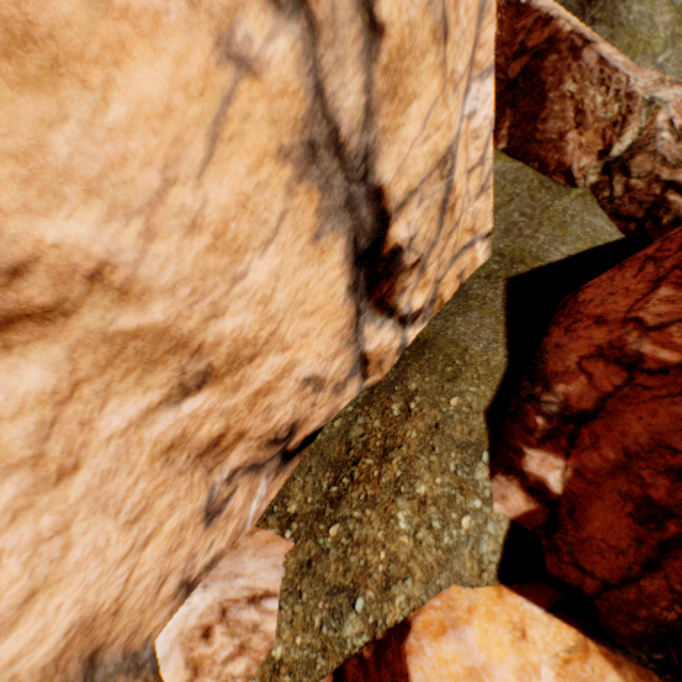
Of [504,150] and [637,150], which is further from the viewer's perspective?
[504,150]

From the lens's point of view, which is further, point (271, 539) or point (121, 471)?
point (271, 539)

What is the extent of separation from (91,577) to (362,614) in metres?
4.19

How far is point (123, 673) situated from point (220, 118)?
21.0ft

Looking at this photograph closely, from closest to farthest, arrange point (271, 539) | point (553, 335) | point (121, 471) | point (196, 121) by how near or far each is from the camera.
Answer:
point (196, 121)
point (121, 471)
point (271, 539)
point (553, 335)

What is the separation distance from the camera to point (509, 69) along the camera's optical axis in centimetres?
1348

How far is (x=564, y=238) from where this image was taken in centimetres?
1115

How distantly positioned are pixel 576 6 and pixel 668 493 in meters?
15.4

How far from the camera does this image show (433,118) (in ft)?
19.8

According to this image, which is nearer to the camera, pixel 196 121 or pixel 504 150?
pixel 196 121

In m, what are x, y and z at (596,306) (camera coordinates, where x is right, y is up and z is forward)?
(4.98, 0.69, 8.98)

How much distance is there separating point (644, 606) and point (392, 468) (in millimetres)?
4062

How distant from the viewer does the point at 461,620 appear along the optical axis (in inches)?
272

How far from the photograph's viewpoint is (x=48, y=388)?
3.44 m

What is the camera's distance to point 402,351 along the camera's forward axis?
10162mm

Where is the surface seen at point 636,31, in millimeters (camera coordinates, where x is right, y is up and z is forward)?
(8865, 9319, 13469)

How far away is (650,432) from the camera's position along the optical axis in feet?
23.7

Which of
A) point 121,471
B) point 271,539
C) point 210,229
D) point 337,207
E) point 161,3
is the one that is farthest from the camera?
point 271,539

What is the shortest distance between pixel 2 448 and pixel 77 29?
106 inches

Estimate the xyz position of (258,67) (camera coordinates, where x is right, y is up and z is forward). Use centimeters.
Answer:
(-62, 207, 345)

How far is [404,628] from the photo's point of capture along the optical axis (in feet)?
23.1

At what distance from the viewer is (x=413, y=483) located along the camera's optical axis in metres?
8.19

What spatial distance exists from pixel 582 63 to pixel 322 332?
434 inches
